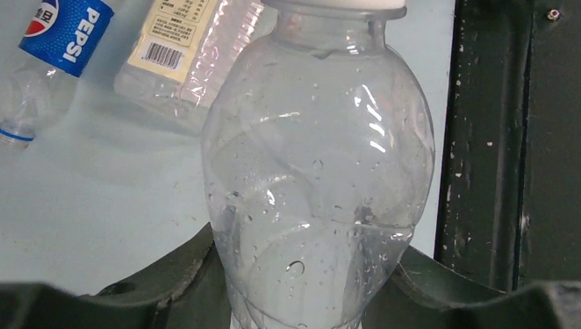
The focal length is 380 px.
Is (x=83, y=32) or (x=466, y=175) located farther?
(x=83, y=32)

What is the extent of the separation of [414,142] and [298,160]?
27.6cm

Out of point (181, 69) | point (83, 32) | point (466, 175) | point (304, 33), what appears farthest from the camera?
point (83, 32)

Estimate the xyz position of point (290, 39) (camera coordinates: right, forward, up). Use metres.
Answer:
(0.000, 0.080, 0.026)

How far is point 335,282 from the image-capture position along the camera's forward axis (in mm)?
83

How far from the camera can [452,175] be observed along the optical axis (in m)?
0.323

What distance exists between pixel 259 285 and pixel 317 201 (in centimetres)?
2.3

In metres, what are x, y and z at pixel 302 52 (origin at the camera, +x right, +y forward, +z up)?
(0.003, 0.080, 0.024)

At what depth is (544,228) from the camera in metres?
0.299

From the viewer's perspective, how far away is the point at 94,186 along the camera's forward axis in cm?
38.2

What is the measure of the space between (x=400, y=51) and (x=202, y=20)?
180mm

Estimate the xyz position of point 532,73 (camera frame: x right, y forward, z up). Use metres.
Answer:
(0.212, 0.320, 0.080)

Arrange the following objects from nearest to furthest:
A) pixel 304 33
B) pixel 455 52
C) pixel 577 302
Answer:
1. pixel 577 302
2. pixel 304 33
3. pixel 455 52

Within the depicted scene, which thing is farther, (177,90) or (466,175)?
(466,175)

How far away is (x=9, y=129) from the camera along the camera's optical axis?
37.4 centimetres

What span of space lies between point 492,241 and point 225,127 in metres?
0.296

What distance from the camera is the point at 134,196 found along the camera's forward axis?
14.67 inches

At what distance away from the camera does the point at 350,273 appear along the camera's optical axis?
8.3 cm

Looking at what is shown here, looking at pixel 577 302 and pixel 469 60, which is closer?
pixel 577 302

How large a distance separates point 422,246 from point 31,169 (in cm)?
39.4

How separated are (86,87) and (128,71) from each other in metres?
0.130

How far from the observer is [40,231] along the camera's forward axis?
0.384 m

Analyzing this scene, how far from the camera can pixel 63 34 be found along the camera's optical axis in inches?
14.12
